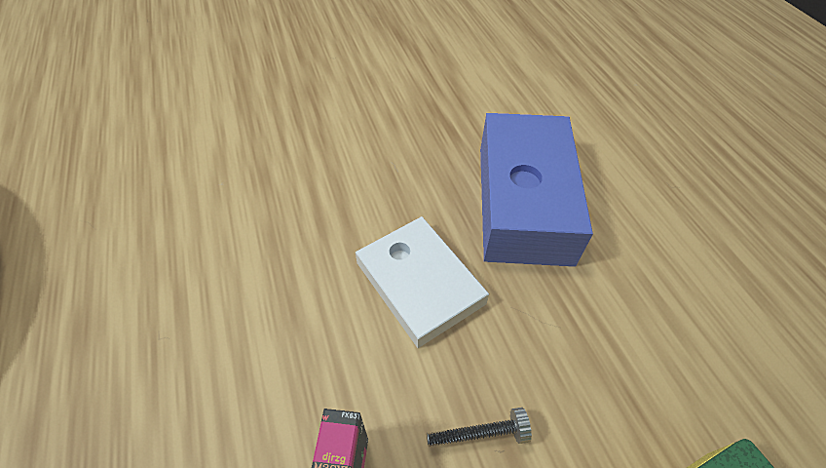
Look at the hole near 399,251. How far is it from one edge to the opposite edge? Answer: About 1cm
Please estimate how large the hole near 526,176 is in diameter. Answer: About 2cm
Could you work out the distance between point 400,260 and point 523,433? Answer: About 10cm
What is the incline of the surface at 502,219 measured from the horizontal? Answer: About 0 deg
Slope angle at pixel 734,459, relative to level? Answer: About 0 deg
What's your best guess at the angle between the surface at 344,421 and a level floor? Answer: About 0 deg
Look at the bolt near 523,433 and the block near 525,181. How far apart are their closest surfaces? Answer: About 8cm
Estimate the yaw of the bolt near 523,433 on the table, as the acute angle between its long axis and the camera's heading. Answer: About 81 deg
